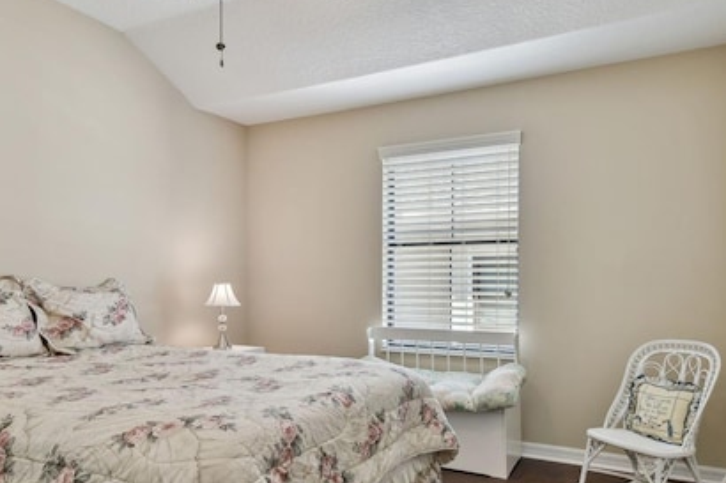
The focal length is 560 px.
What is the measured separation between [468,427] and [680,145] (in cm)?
213

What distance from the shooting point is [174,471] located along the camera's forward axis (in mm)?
1392

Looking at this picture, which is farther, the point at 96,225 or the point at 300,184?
the point at 300,184

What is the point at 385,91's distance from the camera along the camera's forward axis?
4.14 meters

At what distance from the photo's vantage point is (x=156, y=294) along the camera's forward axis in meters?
4.03

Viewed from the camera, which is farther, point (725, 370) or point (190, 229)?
point (190, 229)

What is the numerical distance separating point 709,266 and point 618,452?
1.26 metres

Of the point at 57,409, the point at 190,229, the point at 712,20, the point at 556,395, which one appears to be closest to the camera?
the point at 57,409

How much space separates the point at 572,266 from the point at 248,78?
2596 millimetres

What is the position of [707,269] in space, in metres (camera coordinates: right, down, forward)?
(2.04, 0.17, 3.35)

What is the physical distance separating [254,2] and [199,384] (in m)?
2.37

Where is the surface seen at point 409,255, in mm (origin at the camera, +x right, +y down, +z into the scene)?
(357, 113, 4307)

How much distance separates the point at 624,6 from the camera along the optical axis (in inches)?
119

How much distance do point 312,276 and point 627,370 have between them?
8.05ft

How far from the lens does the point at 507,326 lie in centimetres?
391

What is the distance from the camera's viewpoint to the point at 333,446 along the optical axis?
1882 millimetres

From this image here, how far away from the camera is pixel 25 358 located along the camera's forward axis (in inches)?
108

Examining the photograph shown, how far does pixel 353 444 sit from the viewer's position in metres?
1.99

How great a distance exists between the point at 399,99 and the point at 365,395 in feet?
9.03

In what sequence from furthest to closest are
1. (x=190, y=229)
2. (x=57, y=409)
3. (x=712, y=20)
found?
(x=190, y=229), (x=712, y=20), (x=57, y=409)

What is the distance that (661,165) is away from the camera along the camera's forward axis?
3.50m

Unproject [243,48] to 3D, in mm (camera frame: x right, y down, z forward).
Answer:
(-802, -1285, 3800)

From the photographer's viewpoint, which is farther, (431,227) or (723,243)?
(431,227)
